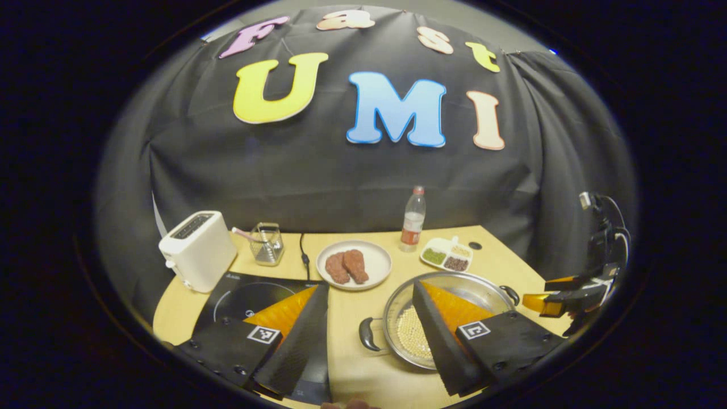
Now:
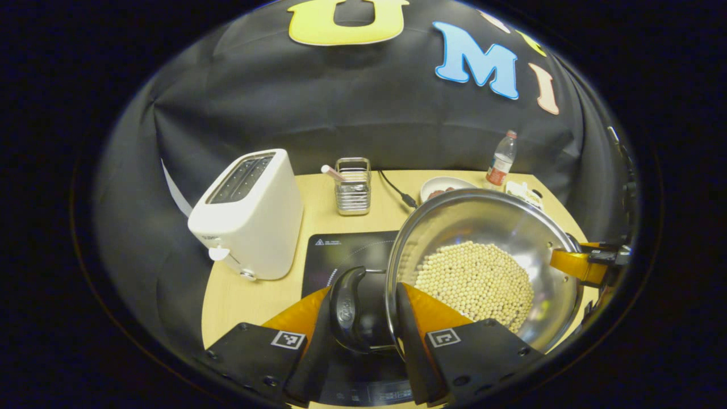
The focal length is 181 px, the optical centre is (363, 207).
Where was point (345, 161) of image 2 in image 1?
[263, 225]
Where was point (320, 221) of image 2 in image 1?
[243, 266]
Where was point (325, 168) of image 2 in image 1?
[233, 230]
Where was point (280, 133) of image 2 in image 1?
[228, 197]
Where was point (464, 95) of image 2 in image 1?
[380, 155]
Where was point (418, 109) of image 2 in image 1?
[329, 179]
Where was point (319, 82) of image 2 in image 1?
[253, 160]
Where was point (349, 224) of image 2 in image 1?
[259, 270]
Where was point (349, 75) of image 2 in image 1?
[273, 153]
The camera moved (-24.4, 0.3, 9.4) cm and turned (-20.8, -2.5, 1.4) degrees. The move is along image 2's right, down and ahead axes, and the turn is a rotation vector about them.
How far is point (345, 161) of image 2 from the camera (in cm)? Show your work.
In image 1: (263, 225)
Lens distortion: too large to triangulate
Estimated depth ~ 41.3 cm
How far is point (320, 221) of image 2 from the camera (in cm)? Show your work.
In image 1: (243, 266)
Lens distortion: too large to triangulate
Estimated depth ~ 40.2 cm
